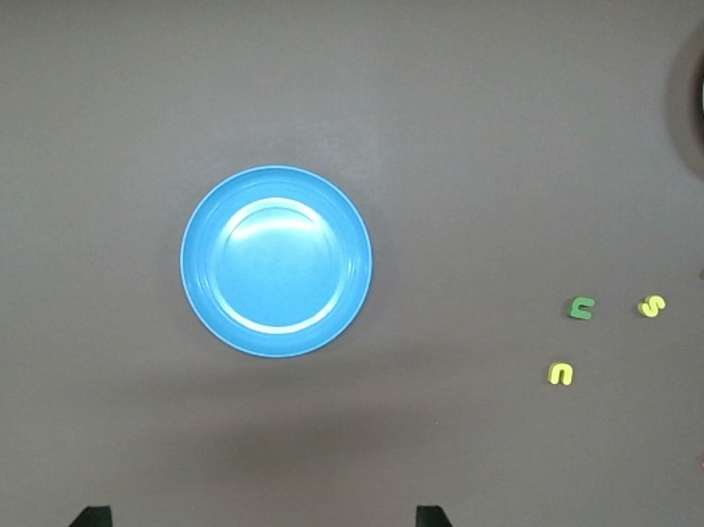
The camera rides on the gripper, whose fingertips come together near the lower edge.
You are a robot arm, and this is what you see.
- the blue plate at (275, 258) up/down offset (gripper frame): 0.097 meters up
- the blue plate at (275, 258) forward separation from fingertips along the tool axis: 0.392 meters
